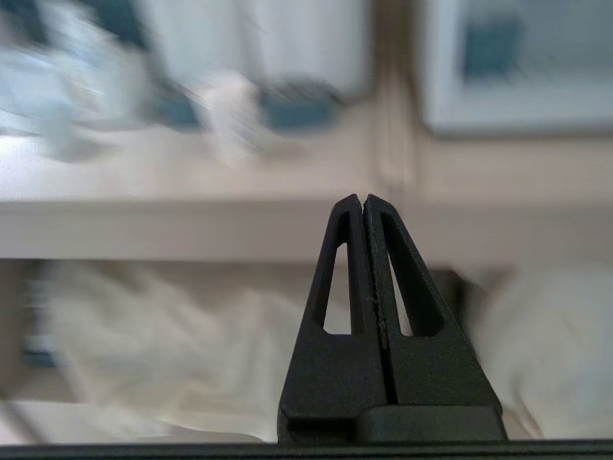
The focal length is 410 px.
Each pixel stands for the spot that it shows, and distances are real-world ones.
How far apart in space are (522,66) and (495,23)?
0.294ft

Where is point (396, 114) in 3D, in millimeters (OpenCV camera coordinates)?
(130, -166, 588)

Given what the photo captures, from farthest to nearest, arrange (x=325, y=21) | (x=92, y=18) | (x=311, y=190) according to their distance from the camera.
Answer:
(x=92, y=18), (x=325, y=21), (x=311, y=190)

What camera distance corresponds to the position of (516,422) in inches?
28.49

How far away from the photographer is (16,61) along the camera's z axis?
736 millimetres

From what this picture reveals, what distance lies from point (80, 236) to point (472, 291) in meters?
0.63

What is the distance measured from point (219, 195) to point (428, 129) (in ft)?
1.00

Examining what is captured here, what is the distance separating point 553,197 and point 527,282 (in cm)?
25.5

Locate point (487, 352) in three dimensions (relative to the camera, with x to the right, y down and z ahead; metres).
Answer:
(0.316, 0.213, 0.706)

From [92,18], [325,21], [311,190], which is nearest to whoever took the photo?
[311,190]

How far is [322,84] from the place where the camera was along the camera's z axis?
0.68 meters

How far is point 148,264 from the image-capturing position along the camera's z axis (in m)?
0.86

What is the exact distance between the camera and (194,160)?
0.60m

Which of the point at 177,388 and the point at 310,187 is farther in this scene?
the point at 177,388

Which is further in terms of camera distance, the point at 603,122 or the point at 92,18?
the point at 92,18

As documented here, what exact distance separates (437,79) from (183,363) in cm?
70.6

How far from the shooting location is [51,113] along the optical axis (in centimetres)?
62.9

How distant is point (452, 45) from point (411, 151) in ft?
0.45

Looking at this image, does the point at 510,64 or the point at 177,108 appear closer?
the point at 510,64

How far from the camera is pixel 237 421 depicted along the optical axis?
0.81 meters

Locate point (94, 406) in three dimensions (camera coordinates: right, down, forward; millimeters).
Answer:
(-427, 356, 863)

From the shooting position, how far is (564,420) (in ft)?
2.29

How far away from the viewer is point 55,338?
893 millimetres
